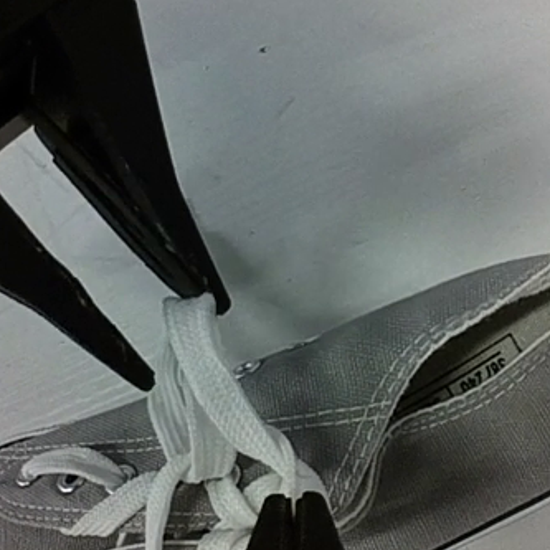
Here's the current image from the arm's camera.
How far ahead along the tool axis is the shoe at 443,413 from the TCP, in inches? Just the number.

1.4

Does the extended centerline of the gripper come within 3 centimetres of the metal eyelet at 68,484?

no

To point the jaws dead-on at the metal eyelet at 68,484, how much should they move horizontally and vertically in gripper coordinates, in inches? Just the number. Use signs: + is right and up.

(-2.5, -1.4)

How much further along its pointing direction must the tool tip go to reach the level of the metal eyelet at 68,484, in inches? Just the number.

1.2

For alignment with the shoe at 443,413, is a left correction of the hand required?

no

